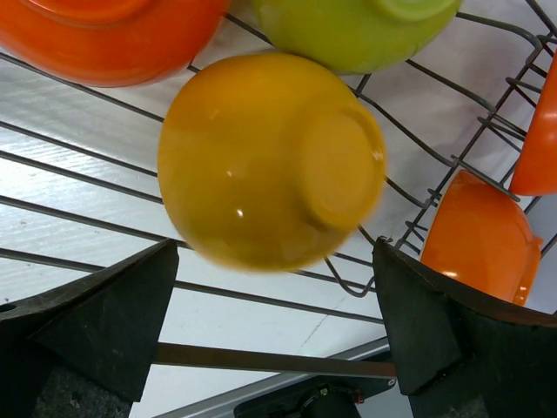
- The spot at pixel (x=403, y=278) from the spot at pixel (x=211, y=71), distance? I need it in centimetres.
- 10.8 centimetres
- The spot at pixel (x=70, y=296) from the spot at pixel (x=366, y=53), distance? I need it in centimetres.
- 14.0 centimetres
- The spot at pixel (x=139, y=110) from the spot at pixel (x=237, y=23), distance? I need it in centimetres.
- 7.2 centimetres
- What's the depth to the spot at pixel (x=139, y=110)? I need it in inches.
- 7.5 inches
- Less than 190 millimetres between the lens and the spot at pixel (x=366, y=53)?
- yes
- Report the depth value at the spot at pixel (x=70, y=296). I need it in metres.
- 0.086 metres
